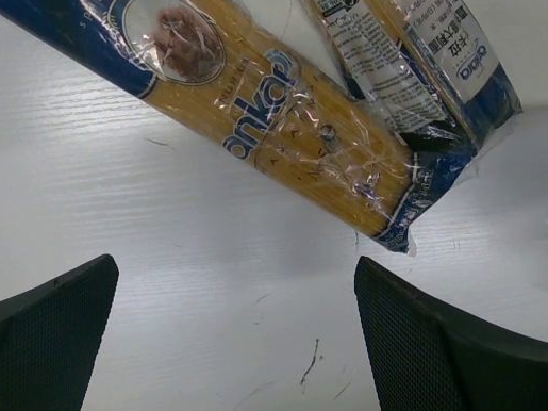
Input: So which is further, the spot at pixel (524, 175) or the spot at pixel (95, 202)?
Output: The spot at pixel (524, 175)
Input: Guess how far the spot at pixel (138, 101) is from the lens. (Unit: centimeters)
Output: 24.6 cm
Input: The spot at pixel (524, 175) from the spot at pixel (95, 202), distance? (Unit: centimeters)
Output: 29.1 cm
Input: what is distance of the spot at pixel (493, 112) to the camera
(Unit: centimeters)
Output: 25.2 cm
